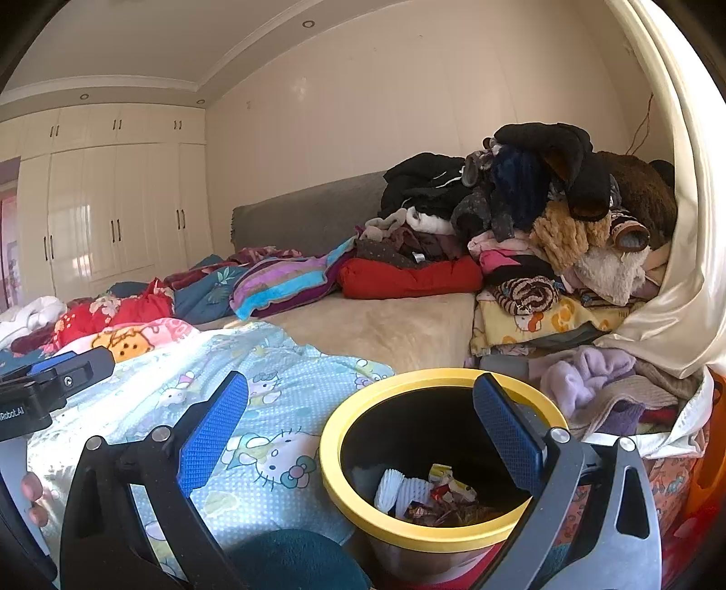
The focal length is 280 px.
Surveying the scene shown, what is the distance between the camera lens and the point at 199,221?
2.786 metres

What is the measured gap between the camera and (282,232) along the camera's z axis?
6.662 ft

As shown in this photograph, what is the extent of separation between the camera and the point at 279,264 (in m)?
1.032

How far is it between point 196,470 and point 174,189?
3.372 metres

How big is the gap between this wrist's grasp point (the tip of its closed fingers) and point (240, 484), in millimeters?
236

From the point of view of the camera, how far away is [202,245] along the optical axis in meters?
2.869

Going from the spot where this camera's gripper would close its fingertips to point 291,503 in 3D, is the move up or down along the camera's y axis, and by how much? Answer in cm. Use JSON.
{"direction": "down", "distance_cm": 18.5}

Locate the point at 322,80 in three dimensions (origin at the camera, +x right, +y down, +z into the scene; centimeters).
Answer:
(-31.7, -182.5, 178.6)

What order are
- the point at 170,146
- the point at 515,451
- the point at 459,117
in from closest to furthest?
the point at 515,451 < the point at 459,117 < the point at 170,146

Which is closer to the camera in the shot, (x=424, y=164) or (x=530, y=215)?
(x=530, y=215)

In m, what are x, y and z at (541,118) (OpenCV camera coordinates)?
(1.112, -1.111, 1.174)

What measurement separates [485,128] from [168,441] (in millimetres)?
1917

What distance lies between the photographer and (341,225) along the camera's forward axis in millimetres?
1767

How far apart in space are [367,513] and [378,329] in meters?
0.520

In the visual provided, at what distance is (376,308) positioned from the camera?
0.870 metres

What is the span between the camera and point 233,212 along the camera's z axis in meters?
2.402

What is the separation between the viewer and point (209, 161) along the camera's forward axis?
269.1 centimetres

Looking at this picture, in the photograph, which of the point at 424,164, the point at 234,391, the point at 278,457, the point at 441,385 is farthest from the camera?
the point at 424,164

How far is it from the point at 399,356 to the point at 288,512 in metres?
0.377

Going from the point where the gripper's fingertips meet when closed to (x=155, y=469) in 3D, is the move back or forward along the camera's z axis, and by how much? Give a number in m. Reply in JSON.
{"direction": "back", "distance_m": 0.076}

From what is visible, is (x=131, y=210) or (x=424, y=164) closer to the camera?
(x=424, y=164)

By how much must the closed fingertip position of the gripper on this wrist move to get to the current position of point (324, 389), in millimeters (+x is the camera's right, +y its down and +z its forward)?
(-58, 104, 283)

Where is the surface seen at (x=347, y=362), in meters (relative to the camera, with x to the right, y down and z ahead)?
(-0.023, 0.113, 0.478)

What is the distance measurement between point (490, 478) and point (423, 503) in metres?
0.113

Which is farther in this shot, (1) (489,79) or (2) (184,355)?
(1) (489,79)

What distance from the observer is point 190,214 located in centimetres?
266.5

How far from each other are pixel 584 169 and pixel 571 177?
0.057m
